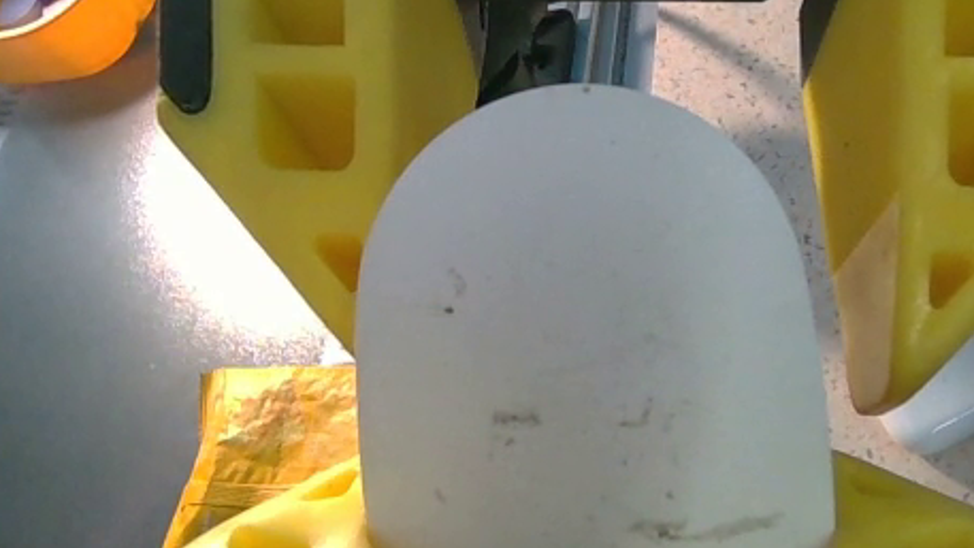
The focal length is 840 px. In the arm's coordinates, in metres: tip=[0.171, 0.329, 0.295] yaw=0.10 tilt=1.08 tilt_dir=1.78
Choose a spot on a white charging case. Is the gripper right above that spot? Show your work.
White charging case: at (589, 357)
Where the gripper would land: (614, 504)
Offset right in the image ≈ 0.004 m
Offset up in the image ≈ 0.004 m
Image right, in the arm's axes = (cos(yaw), sin(yaw)) = (cos(0.10), sin(0.10)) = (0.995, 0.100)
Image up, in the arm's axes = (-sin(yaw), cos(yaw)) = (-0.100, 0.995)
Move = offset right × image right + offset up × image up = 0.004 × (0.995, 0.100) + 0.004 × (-0.100, 0.995) = (0.004, 0.004) m
Goal = tip + move = (0.171, 0.329) + (0.004, 0.004) = (0.175, 0.333) m
Length of the move = √(0.004² + 0.004²) = 0.006 m
Lined up (within 0.02 m)? 0.006 < 0.02, so yes
